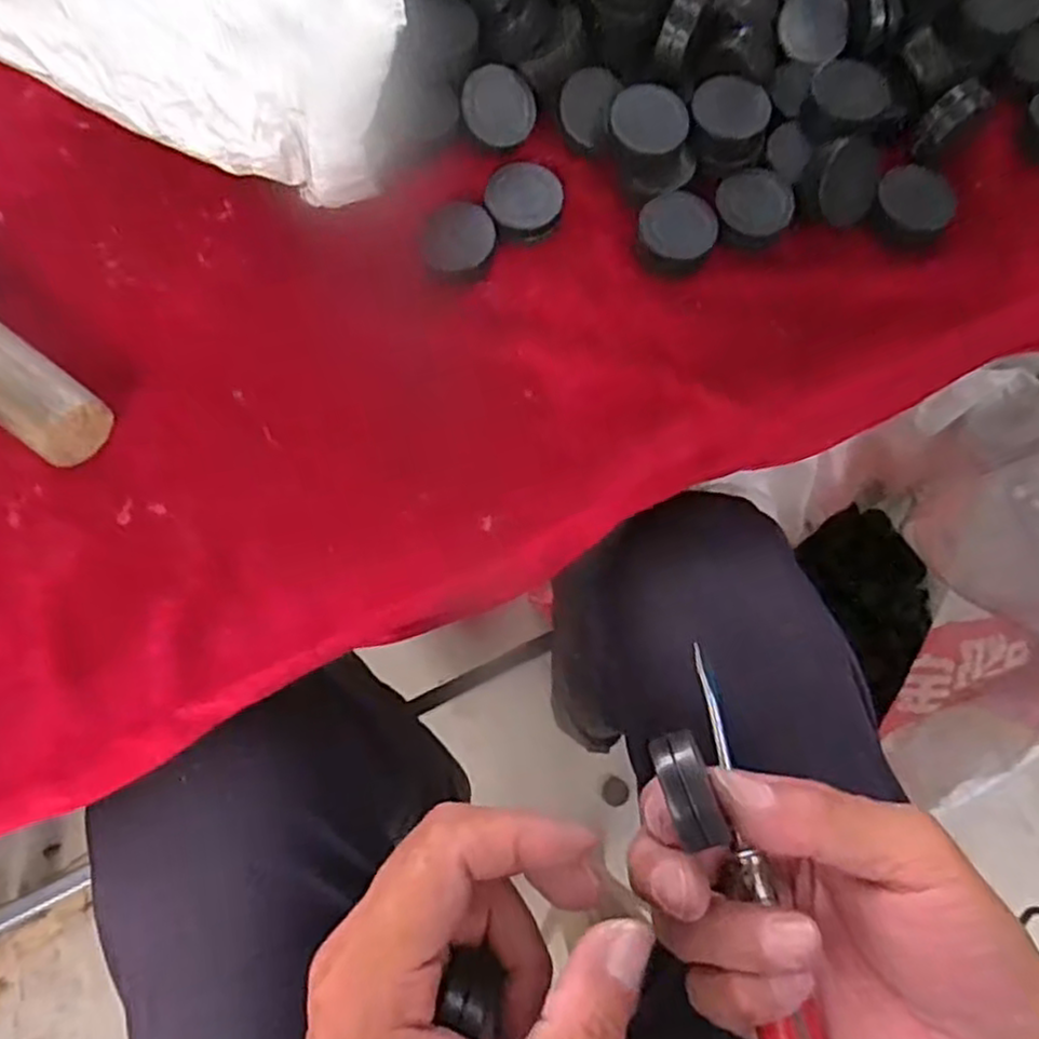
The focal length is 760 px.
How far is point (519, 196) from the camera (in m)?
0.307
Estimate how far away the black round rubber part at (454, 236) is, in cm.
30.7
